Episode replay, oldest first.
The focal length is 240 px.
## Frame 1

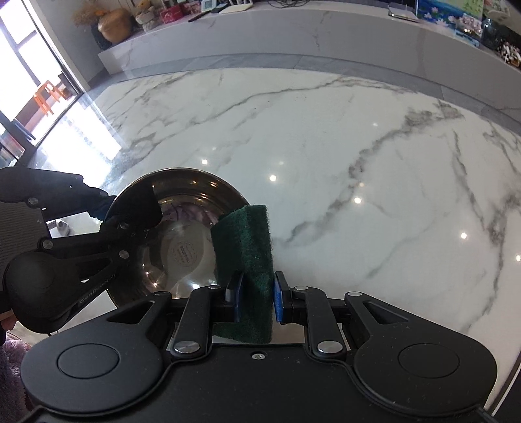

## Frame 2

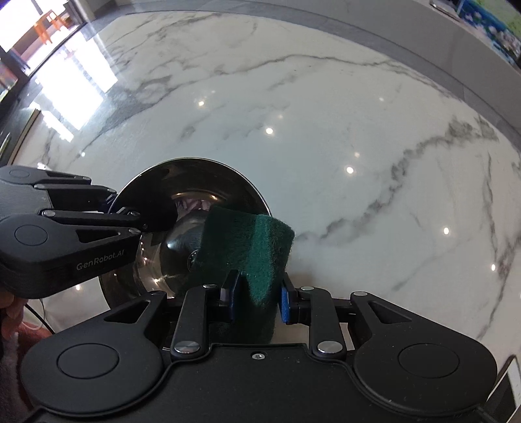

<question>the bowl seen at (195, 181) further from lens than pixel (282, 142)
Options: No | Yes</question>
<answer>No</answer>
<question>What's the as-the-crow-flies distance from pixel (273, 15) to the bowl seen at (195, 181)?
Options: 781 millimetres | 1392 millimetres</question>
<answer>1392 millimetres</answer>
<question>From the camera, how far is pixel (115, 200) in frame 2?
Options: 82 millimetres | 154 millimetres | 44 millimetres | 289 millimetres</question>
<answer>154 millimetres</answer>
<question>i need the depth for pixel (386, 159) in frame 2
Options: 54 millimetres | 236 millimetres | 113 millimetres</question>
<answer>236 millimetres</answer>
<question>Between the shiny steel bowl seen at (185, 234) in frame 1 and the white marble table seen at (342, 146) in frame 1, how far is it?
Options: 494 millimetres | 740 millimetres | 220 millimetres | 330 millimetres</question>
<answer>220 millimetres</answer>
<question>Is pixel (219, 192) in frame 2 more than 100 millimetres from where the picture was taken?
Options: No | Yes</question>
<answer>Yes</answer>
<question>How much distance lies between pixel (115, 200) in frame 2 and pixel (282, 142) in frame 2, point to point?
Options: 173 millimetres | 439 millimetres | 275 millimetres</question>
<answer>173 millimetres</answer>
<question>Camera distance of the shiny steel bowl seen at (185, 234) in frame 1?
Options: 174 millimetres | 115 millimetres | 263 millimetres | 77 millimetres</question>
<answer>174 millimetres</answer>
